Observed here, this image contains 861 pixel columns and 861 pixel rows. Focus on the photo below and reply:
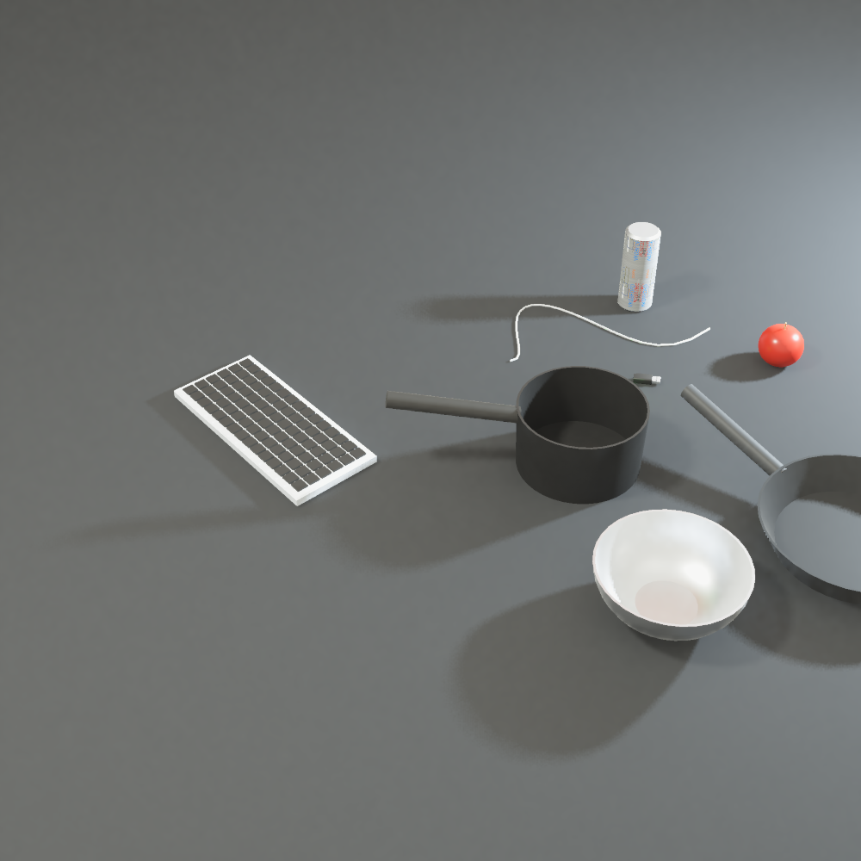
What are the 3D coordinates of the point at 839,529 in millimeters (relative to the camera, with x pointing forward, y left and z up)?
(1437, -506, -123)

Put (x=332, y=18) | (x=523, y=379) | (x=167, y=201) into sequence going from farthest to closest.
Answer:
1. (x=332, y=18)
2. (x=167, y=201)
3. (x=523, y=379)

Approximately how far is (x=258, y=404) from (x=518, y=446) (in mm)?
377

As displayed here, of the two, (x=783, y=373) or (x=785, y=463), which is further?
(x=783, y=373)

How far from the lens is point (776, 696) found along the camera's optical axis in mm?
1252

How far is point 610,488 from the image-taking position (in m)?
1.48

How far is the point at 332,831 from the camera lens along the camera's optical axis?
1.14 meters

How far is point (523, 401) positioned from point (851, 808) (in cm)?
63.1

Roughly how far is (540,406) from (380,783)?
1.934 ft

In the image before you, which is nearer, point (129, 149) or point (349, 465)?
point (349, 465)

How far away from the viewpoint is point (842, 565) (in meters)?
1.39

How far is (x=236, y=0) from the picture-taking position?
9.442ft

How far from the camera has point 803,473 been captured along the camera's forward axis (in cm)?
148.0

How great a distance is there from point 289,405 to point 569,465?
419 millimetres

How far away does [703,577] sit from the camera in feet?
4.49

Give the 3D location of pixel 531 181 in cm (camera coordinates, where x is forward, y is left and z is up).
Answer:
(214.4, -18.6, 45.9)

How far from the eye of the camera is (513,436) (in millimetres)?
1589
